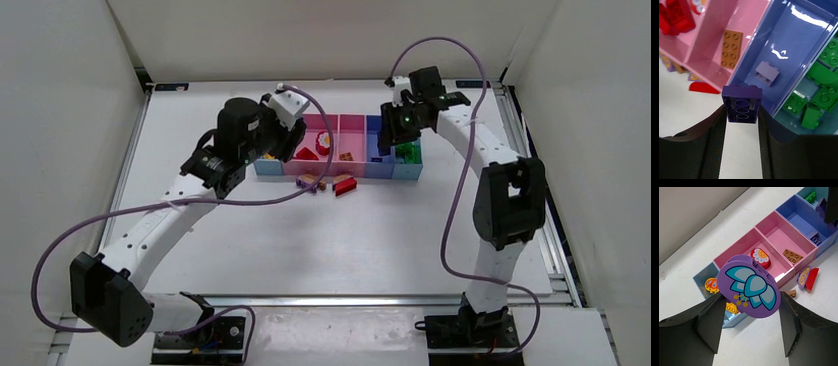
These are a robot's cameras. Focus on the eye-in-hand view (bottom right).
How wide does the hand have to open to take the purple disc seen at (749,284)? -> 1.7 in
Estimate how far from the lens the purple disc seen at (749,284) is. -> 5.0 in
How long is it, the purple disc seen at (749,284)? -> 2.5 in
